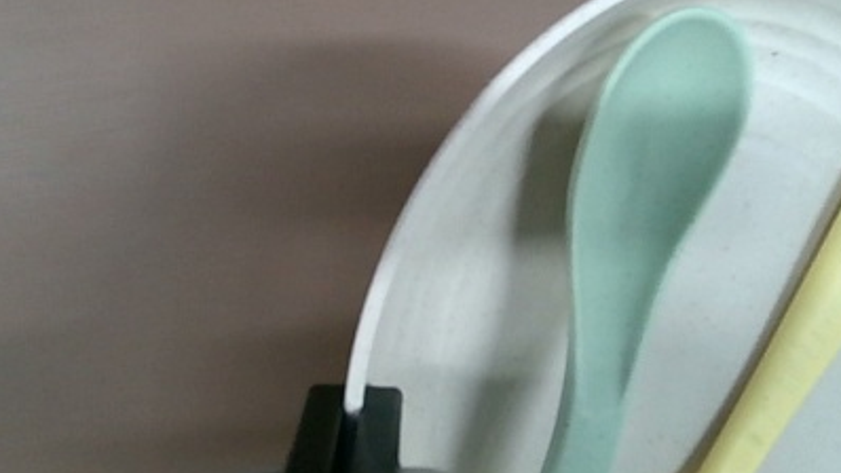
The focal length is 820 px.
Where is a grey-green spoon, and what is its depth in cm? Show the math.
Position in the image: (666, 121)
Edge pixels: (556, 420), (707, 10)
Size in the image = sqrt((707 - 556)^2 + (420 - 10)^2) = 437 px
True size: about 9.5 cm
Depth = focal length * true size / size in the image = 820 * 9.5 / 437 = 17.8 cm
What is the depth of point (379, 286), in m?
0.147
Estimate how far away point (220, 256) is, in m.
0.274
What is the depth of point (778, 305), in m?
0.188
